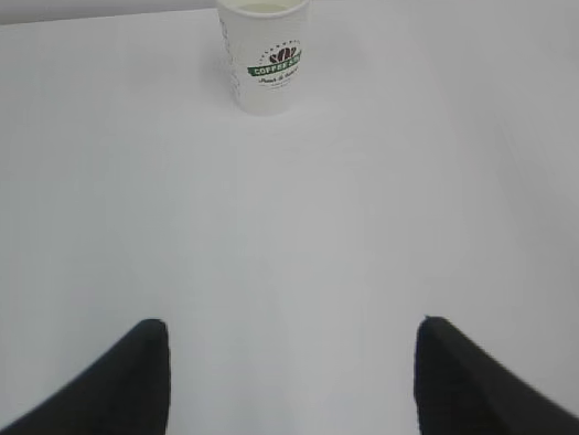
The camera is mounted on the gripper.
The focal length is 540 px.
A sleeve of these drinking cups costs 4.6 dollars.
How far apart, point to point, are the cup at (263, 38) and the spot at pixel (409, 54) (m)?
Approximately 0.188 m.
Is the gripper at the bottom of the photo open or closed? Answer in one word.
Open
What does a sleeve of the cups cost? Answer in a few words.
4.6 dollars
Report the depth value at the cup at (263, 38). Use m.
Approximately 0.376 m.
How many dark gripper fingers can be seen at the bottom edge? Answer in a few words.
Two dark fingers
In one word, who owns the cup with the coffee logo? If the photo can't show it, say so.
Unknown
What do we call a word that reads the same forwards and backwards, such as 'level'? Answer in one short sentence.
It is called a palindrome.
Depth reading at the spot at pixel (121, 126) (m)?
Approximately 0.443 m.
